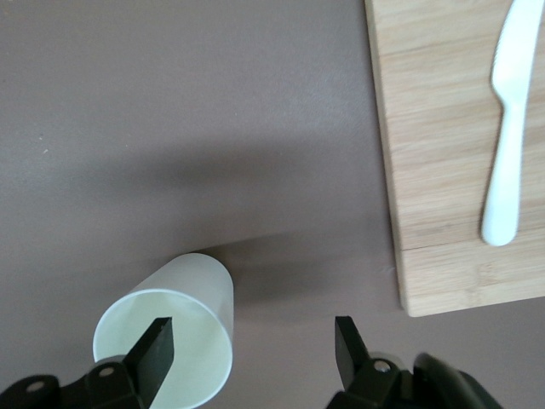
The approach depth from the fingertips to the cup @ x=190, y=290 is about 1.6 centimetres.
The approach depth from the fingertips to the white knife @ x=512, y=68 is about 5.3 centimetres.
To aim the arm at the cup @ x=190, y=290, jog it 3.4 centimetres to the left and 1.3 centimetres up.
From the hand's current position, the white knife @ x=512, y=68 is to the right.
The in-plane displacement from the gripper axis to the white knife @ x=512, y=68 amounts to 15.8 centimetres to the right and 13.9 centimetres up.
